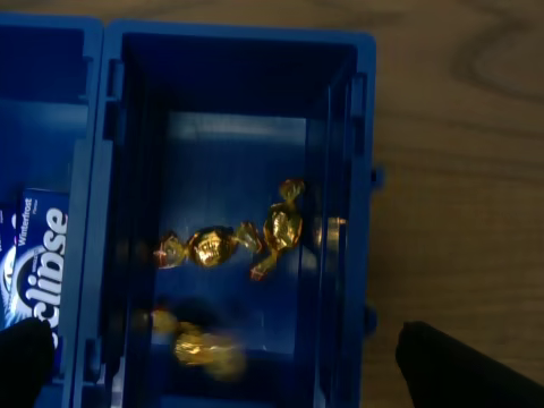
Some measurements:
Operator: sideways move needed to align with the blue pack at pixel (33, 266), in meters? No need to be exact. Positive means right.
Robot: -0.09
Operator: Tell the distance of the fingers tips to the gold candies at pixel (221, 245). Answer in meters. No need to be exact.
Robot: 0.10
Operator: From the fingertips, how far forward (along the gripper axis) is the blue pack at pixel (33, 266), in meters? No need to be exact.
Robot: 0.05
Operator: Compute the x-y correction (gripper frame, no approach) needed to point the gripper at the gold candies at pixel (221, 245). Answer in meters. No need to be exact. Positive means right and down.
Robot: -0.01, 0.04
